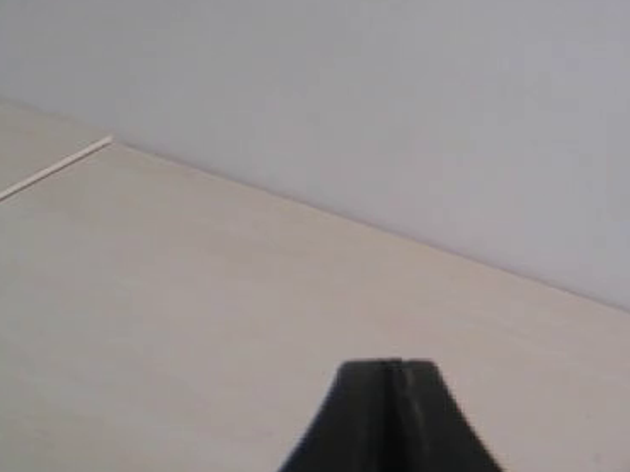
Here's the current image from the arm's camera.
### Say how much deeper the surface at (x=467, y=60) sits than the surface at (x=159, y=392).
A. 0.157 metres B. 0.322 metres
A

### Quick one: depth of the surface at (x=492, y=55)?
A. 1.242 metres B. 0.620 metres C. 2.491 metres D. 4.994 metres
B

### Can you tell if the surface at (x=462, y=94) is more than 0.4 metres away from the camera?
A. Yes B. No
A

